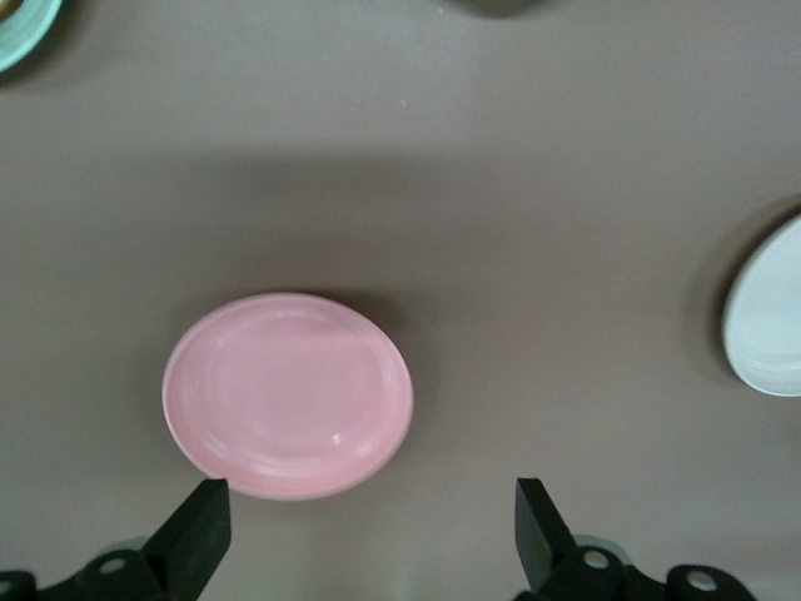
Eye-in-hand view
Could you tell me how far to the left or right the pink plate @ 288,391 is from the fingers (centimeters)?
8.9 centimeters left
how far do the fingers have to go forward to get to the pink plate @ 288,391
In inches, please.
9.7 inches
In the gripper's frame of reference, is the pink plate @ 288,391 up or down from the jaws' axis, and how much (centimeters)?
3.2 centimeters down
